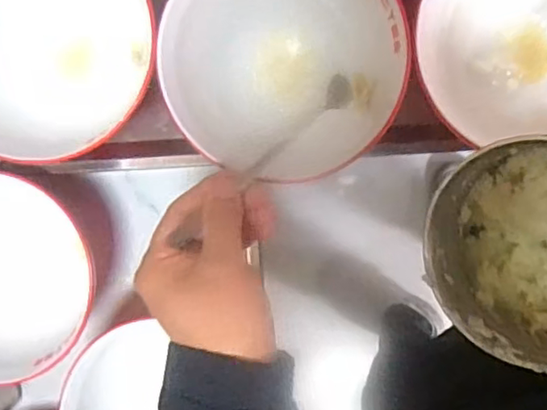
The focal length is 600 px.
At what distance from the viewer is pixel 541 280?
1.206ft

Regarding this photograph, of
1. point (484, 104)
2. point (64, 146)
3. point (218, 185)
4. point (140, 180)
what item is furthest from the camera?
point (140, 180)

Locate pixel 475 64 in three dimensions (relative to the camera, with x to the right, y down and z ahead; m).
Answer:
(0.160, -0.111, 0.460)

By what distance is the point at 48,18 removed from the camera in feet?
1.531

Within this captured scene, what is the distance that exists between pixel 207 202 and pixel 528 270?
206mm

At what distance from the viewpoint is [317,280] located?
1.274 m

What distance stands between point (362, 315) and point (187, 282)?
0.966 meters

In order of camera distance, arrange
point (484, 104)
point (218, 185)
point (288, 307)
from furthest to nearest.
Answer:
point (288, 307)
point (484, 104)
point (218, 185)

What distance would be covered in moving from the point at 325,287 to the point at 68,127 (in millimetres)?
858

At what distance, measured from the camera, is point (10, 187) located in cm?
54.6

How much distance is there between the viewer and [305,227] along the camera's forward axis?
4.003ft

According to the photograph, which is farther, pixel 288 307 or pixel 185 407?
pixel 288 307

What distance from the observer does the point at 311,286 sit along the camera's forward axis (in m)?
1.282

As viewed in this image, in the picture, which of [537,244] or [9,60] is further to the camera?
[9,60]

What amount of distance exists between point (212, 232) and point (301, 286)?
95.0 centimetres

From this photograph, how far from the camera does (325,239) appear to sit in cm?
121.6

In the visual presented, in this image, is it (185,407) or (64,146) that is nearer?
(185,407)

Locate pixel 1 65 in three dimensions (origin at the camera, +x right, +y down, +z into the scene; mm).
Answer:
(-203, -105, 457)

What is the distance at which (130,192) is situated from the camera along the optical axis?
1.941 feet

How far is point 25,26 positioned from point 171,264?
9.36 inches

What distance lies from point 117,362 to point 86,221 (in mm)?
129

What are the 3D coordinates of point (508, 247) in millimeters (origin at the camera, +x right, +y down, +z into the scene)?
(151, 27, 379)

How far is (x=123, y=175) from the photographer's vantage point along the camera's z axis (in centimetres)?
58.5
